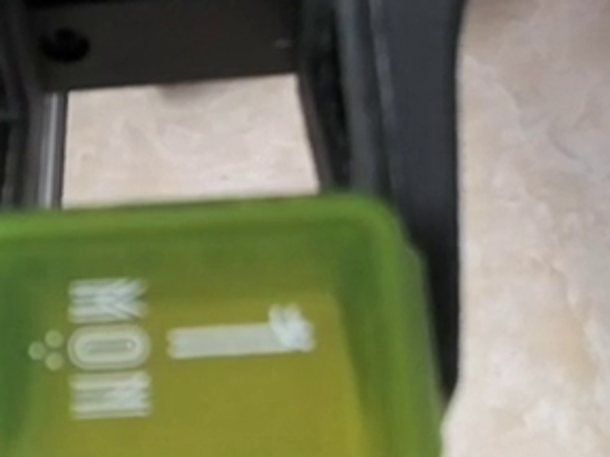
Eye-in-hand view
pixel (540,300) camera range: 363 millimetres.
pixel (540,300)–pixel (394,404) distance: 292 millimetres.
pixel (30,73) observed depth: 154 millimetres.
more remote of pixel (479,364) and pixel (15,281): Pixel (479,364).
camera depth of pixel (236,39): 161 millimetres.
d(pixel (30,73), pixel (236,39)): 31 millimetres.
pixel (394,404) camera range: 80 millimetres.
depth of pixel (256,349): 83 millimetres.
